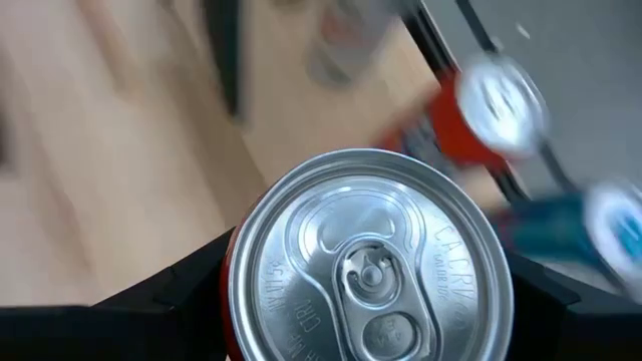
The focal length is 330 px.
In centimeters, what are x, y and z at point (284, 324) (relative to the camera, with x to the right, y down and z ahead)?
(-0.7, 2.6, 5.9)

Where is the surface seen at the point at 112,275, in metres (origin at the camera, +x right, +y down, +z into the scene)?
(-0.177, 0.079, 0.274)

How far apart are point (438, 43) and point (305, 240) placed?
374 mm

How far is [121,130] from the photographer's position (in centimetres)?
29.8

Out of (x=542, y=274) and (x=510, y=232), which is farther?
(x=510, y=232)

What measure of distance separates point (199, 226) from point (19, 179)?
15.3 cm

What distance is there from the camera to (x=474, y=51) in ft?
4.797

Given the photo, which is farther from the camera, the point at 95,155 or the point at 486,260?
the point at 95,155

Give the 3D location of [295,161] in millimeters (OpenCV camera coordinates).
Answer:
(-21, -18, 279)

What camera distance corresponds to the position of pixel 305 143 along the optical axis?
283mm

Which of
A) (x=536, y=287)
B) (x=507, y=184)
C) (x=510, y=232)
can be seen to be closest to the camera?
(x=536, y=287)

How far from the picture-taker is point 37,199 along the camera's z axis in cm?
27.3

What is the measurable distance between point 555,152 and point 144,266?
66.74 inches

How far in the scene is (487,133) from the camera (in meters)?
0.178

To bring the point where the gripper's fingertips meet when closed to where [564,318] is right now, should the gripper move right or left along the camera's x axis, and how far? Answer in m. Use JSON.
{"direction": "right", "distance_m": 0.034}

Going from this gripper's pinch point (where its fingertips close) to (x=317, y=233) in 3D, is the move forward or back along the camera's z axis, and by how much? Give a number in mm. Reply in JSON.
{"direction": "back", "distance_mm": 42}

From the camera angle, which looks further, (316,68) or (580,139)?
(580,139)

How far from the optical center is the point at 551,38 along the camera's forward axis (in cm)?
157.3

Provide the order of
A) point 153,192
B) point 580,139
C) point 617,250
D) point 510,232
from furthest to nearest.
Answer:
point 580,139 → point 153,192 → point 510,232 → point 617,250

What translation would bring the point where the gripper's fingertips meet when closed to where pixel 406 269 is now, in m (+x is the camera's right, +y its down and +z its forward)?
(0.006, -0.002, -0.046)

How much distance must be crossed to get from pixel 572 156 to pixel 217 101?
169.2 cm

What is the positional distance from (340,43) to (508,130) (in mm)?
124

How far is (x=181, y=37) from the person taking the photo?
32.7cm

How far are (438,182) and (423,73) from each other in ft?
0.934

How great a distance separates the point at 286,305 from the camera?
61 mm

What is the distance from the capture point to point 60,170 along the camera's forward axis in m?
0.281

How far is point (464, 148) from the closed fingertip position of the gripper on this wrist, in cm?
11.1
